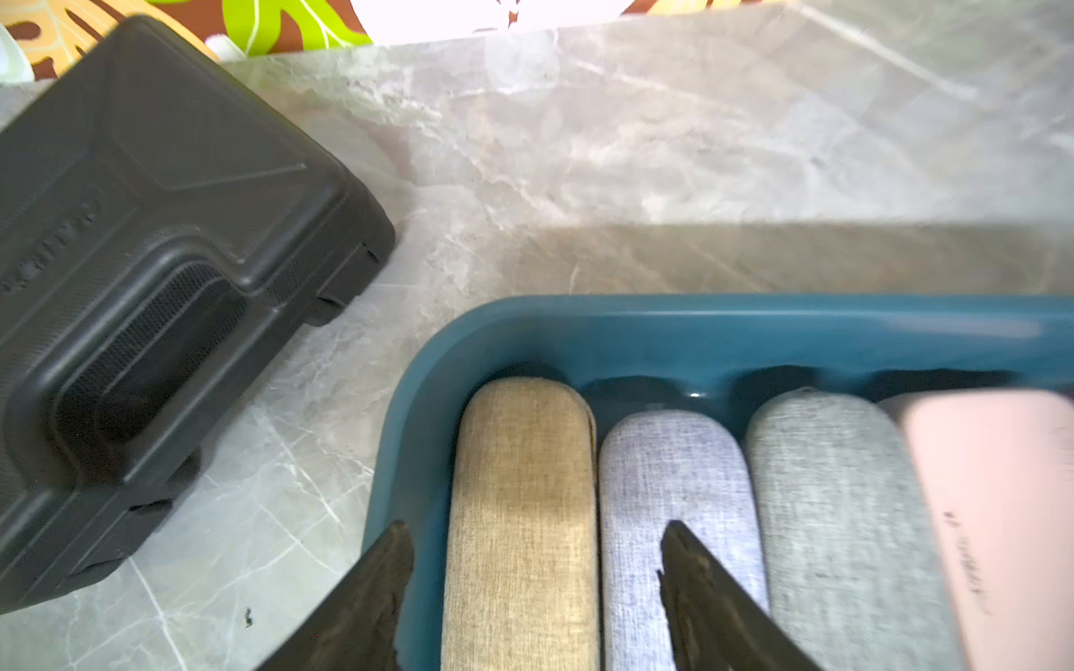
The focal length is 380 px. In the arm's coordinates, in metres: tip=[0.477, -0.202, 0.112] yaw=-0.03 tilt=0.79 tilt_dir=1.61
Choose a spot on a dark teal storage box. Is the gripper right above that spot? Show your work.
Dark teal storage box: at (710, 355)
Where the gripper would land: (545, 514)
Gap right in the picture ≈ 0.070 m
Gap up in the picture ≈ 0.058 m
Picture right, in the arm's axes = (cos(yaw), sin(yaw)) = (cos(-0.03), sin(-0.03)) = (1.000, -0.030)
Picture up, in the arm's axes = (-sin(yaw), cos(yaw)) = (0.030, 1.000)
Move = gap right × picture right + gap up × picture up = 0.070 × (1.000, -0.030) + 0.058 × (0.030, 1.000) = (0.072, 0.056) m
Target = tip + move = (0.477, -0.202) + (0.072, 0.056) = (0.549, -0.146) m
Distance to move = √(0.072² + 0.056²) = 0.091 m
Lined up (within 0.02 m)? 0.091 ≥ 0.02, so no
